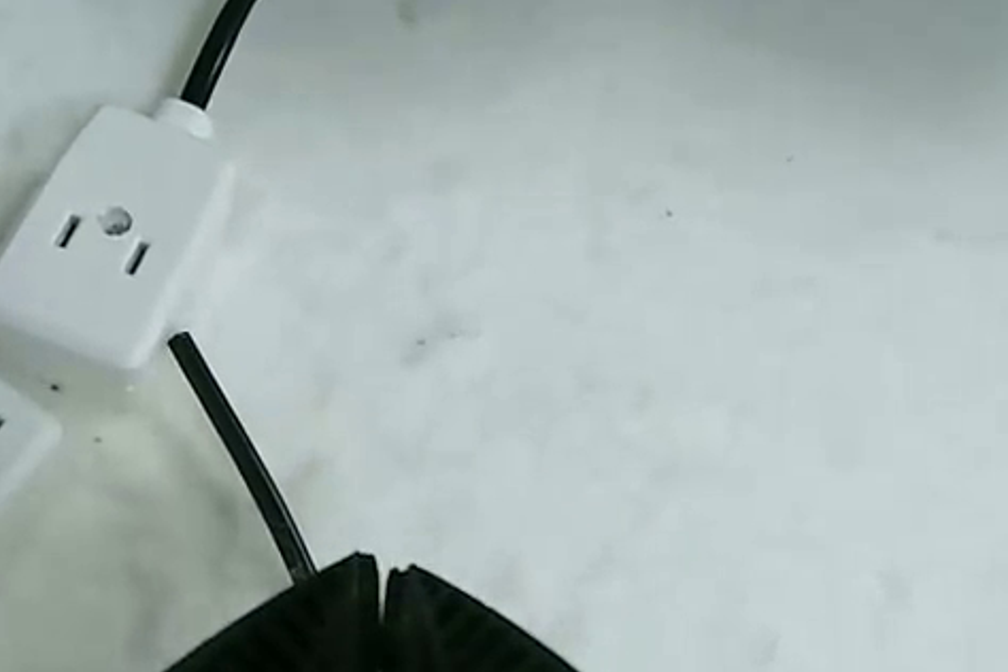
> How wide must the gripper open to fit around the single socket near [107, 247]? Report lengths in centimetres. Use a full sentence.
The single socket near [107, 247] is approximately 3.1 cm in width.
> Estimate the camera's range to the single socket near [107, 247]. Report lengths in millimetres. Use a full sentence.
In camera coordinates, the single socket near [107, 247] has a depth of 170 mm.
